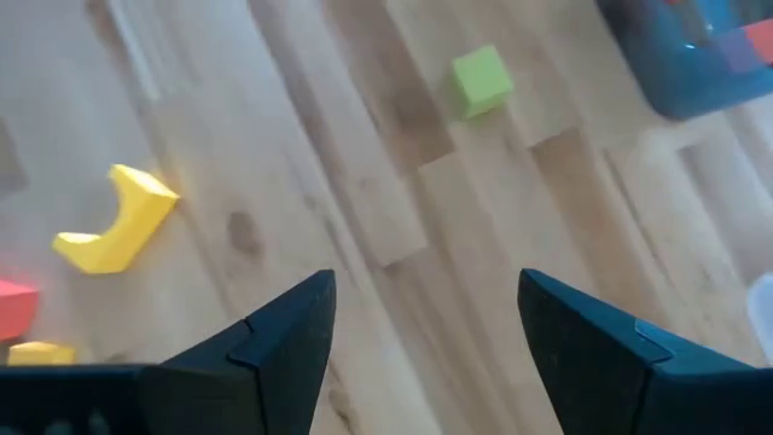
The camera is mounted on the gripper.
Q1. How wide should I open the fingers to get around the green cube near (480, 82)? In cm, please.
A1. roughly 3.1 cm

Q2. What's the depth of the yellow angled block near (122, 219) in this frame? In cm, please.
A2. roughly 22.8 cm

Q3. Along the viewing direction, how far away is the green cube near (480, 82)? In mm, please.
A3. roughly 241 mm

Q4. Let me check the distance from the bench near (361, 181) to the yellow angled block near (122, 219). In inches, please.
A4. roughly 5.7 in

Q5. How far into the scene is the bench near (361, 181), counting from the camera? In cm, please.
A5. roughly 26.2 cm

